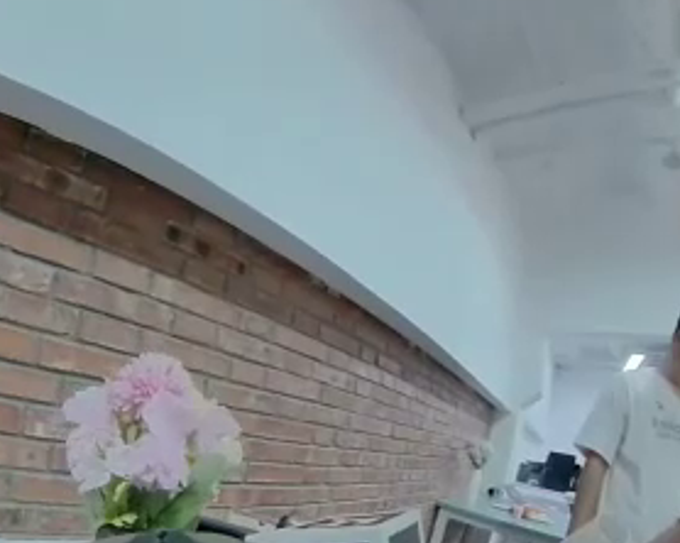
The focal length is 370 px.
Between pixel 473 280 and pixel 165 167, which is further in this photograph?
pixel 473 280

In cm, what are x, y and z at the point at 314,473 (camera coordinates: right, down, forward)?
(-3.8, 57.5, 100.4)

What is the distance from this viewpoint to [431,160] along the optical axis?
1640mm

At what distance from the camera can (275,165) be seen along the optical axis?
30.15 inches

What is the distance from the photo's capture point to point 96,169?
1.852 ft

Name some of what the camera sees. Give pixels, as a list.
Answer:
- flowers [145,434]

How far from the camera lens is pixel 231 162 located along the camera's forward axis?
0.660m

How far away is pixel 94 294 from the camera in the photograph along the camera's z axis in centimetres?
52.7

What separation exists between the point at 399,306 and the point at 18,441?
3.476ft

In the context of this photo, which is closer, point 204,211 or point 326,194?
point 204,211

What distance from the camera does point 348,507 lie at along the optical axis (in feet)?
3.820

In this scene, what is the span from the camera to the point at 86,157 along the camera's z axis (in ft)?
1.807

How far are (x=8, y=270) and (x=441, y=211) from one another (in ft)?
5.049

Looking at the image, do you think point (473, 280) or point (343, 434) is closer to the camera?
point (343, 434)

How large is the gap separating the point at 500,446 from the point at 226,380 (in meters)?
3.077

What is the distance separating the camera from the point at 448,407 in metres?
2.076

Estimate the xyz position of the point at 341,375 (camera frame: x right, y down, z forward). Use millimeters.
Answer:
(15, 310, 1145)

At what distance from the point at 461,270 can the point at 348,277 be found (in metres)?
0.980
